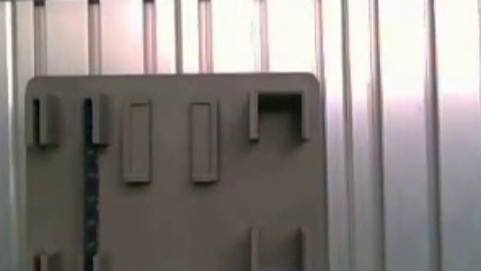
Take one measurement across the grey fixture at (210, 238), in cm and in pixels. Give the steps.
True size ≈ 21.0 cm
Edges: (26, 238), (326, 238)
Size in pixels = 326 - 26 = 300 px
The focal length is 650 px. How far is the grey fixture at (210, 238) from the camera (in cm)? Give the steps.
Depth = focal length × true size / size in pixels = 650 × 21.0 / 300 = 45.5 cm
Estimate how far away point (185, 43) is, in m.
0.457
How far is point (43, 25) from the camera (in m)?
0.461
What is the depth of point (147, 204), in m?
0.448
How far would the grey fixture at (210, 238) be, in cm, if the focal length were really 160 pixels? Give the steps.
Depth = focal length × true size / size in pixels = 160 × 21.0 / 300 = 11.2 cm
